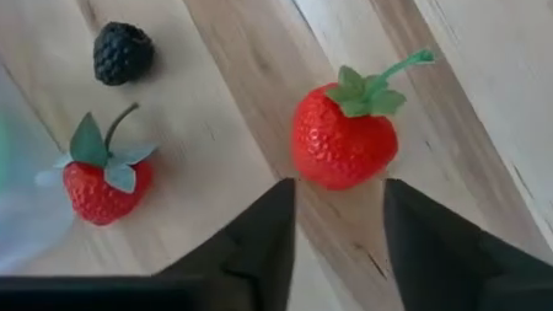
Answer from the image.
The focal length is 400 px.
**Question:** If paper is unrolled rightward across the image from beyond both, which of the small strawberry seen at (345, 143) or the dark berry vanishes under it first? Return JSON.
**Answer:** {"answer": "the dark berry"}

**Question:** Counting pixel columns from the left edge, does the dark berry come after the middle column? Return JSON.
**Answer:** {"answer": "no"}

